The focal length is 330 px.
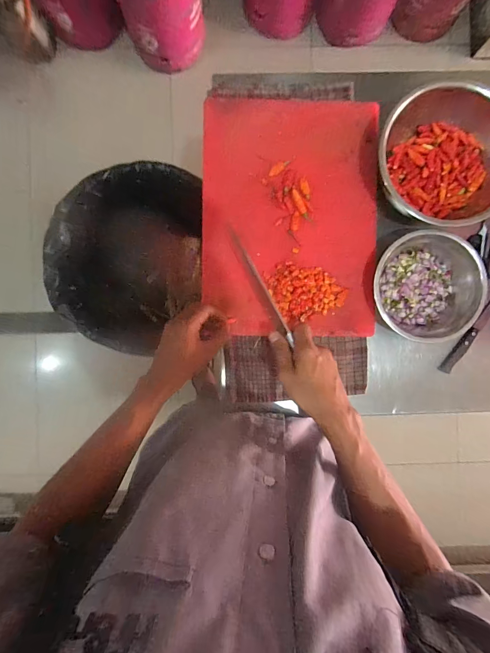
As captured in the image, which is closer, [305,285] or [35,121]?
[305,285]

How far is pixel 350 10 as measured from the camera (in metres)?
1.283

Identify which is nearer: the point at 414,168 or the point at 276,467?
the point at 276,467

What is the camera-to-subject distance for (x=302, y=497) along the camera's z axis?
1.042 feet

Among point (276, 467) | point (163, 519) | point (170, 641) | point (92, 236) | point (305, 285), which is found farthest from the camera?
point (92, 236)

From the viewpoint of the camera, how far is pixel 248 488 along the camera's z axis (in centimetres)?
32.4

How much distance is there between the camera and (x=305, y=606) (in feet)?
0.667

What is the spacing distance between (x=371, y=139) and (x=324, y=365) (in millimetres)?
396

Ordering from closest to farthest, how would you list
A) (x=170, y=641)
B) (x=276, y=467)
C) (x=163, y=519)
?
1. (x=170, y=641)
2. (x=163, y=519)
3. (x=276, y=467)

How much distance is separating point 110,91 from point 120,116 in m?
0.090

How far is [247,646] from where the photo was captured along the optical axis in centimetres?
18.0

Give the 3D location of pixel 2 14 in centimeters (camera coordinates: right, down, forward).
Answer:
(-84.4, -108.7, 115.2)

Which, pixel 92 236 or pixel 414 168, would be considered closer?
pixel 414 168

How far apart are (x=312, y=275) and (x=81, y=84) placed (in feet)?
4.808

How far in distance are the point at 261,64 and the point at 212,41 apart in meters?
0.223

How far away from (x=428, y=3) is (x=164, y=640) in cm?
202.2

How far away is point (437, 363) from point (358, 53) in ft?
4.741

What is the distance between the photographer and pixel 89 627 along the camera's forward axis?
190 millimetres

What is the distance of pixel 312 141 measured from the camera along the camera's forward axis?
22.07 inches

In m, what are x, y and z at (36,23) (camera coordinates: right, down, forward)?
(-0.751, -1.091, 1.191)

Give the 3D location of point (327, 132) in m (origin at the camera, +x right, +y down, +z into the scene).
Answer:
(0.140, -0.328, 0.559)

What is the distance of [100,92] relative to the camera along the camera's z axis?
4.586 ft

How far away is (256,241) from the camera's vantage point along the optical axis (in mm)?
549
